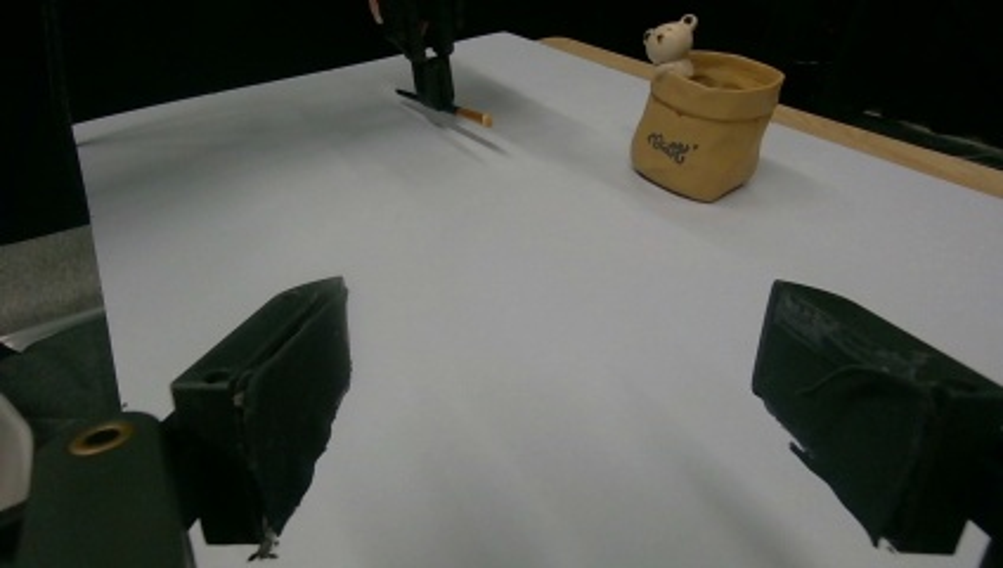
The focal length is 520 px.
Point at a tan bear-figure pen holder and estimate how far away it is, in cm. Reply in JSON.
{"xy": [708, 112], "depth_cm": 31.0}
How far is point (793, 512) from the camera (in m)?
0.184
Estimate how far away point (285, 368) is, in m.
0.072
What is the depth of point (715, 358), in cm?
24.1
